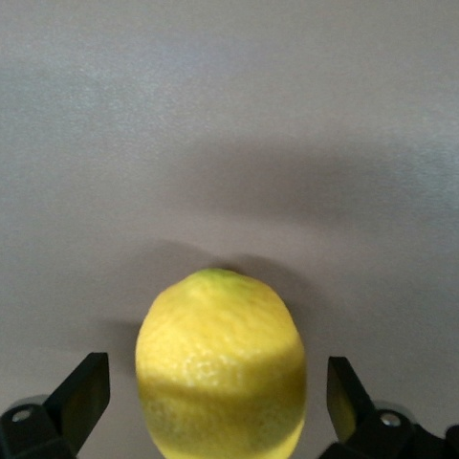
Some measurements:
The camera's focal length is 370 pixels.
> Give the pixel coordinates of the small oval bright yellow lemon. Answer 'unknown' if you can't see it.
219,363
